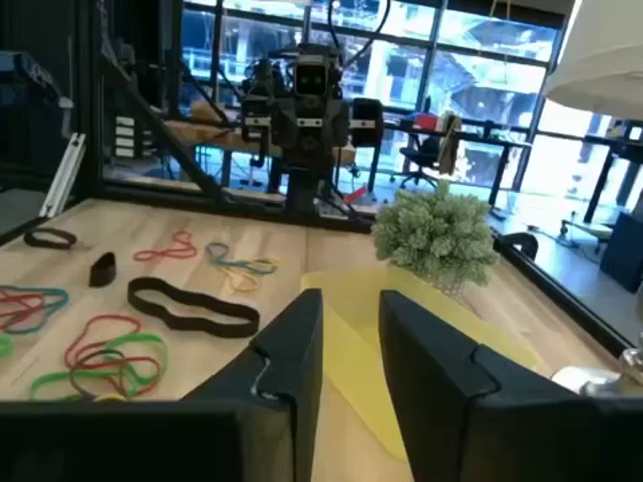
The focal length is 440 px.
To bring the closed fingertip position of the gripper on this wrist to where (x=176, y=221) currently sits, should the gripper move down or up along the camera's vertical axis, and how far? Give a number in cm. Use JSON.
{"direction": "up", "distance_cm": 4.9}

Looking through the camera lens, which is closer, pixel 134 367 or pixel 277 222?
pixel 134 367

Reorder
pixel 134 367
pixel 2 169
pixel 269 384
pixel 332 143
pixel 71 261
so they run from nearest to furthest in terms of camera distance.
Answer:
pixel 269 384 → pixel 134 367 → pixel 71 261 → pixel 332 143 → pixel 2 169

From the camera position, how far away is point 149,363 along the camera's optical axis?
1.192ft

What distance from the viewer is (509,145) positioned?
423.3cm

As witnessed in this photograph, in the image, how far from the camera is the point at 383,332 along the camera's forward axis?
0.339 feet

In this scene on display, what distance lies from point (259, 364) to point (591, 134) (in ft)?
16.173

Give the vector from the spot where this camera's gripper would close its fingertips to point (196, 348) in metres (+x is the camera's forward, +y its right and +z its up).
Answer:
(0.282, -0.122, -0.079)

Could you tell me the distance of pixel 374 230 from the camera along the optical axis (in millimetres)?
521

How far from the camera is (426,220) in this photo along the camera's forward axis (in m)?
0.476

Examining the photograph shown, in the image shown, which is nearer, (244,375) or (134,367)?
(244,375)

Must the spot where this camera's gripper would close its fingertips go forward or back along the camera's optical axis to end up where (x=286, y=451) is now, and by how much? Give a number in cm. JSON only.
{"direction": "back", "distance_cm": 6.3}

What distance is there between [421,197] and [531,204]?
4343 mm

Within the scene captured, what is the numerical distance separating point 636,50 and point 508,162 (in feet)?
14.734

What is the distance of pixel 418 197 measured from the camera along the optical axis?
0.513 metres

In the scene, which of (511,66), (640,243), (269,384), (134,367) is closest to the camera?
(269,384)

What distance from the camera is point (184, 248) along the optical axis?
1.956 ft

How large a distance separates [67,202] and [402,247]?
1.768ft

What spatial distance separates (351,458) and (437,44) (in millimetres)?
4729

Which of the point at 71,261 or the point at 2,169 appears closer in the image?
the point at 71,261

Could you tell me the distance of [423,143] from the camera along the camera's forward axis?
4152 mm

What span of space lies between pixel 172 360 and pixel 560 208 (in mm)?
4643

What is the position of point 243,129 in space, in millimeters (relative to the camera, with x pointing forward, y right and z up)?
(592, -107, 152)

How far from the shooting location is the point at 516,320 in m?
0.539

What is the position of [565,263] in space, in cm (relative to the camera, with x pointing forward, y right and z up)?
(347.8, 195.3, -17.6)

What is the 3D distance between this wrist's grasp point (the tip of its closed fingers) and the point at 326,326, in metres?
0.265

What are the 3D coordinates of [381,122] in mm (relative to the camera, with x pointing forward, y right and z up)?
(581, 79, 158)
